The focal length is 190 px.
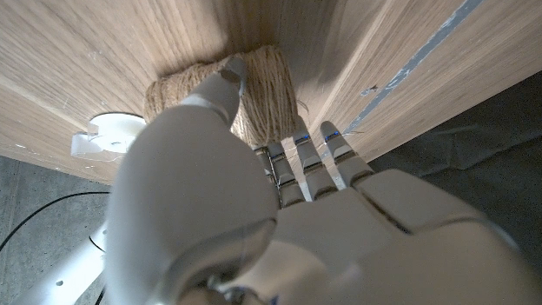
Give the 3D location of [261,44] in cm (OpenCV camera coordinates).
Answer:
(-0.7, -7.8, 15.4)

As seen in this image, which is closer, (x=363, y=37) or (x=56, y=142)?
(x=363, y=37)

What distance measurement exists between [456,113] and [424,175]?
0.187 meters

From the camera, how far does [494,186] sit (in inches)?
15.00

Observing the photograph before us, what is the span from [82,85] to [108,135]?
0.159 ft

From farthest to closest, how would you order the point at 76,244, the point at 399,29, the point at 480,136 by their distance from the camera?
the point at 76,244, the point at 480,136, the point at 399,29

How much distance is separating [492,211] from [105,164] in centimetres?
71.5

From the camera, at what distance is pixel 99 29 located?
0.119m

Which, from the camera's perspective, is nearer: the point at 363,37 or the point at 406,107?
the point at 363,37

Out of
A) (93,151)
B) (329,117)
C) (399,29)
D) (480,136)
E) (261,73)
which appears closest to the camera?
(261,73)

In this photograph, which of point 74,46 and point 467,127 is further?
point 467,127

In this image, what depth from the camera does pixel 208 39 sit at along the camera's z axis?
0.141m

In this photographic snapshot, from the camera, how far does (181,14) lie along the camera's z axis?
12.2 centimetres

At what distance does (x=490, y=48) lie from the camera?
0.221 metres

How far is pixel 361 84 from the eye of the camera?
0.770 ft

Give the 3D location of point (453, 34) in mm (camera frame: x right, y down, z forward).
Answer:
(175, -104, 188)

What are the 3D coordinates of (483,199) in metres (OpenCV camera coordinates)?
(0.444, 0.091, 0.405)

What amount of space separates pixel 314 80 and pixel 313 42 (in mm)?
50

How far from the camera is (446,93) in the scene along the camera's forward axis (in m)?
0.306

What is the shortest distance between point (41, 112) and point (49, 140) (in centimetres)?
5.9

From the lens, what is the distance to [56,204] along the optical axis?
0.748 m

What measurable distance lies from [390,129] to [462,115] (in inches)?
5.95

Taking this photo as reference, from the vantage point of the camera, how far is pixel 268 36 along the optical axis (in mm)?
148
